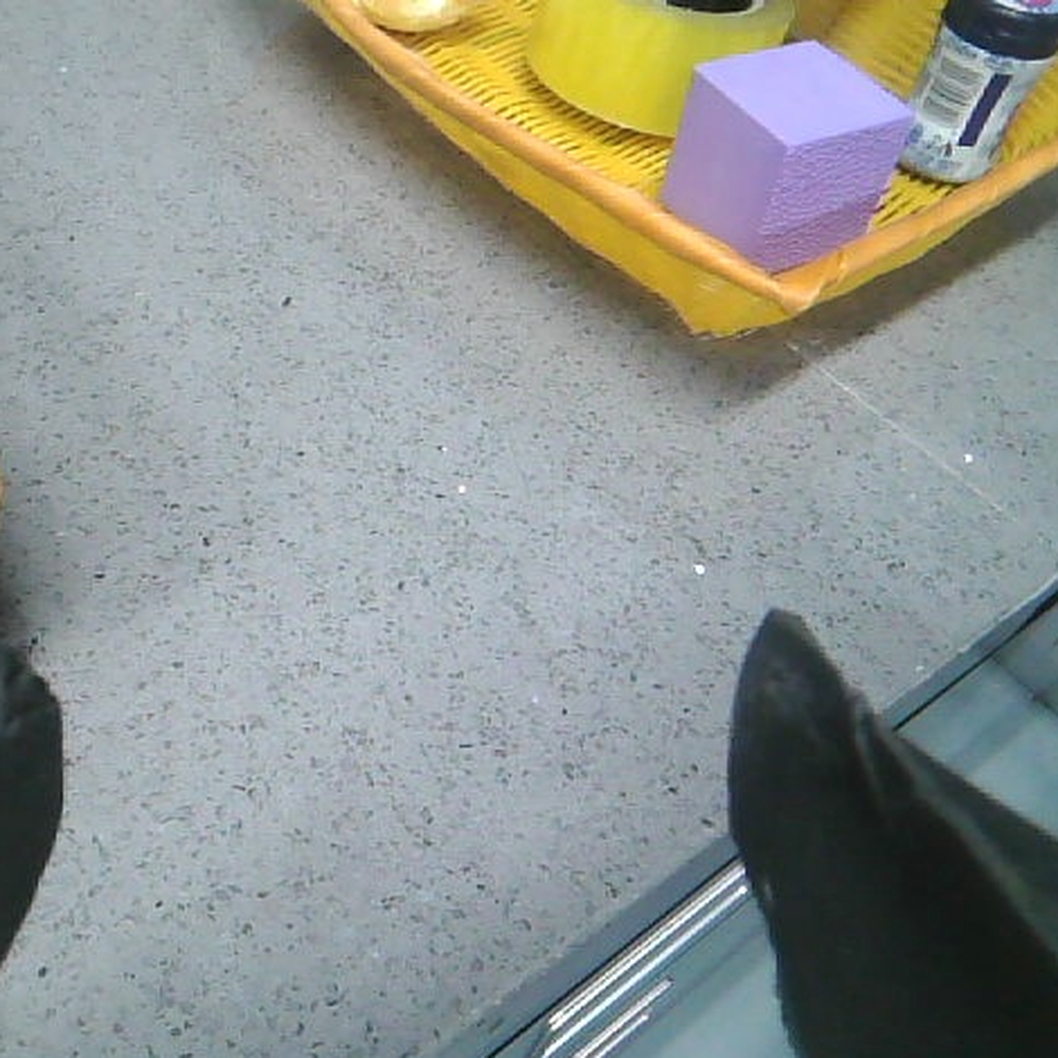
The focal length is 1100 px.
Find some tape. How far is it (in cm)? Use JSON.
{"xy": [620, 57], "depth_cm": 46.6}
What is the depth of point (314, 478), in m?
0.362
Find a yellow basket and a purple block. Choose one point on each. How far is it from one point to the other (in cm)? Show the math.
Yellow basket: pixel (586, 169), depth ~ 37.7 cm
Purple block: pixel (791, 140), depth ~ 38.5 cm
Gap across the image ~ 7.3 cm
Depth gap = 38.5 - 37.7 = 0.8 cm
Straight-line distance = sqrt(gap across the image**2 + depth gap**2) = sqrt(7.3**2 + 0.8**2) = 7.3 cm
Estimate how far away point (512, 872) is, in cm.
28.2
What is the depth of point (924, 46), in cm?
53.2
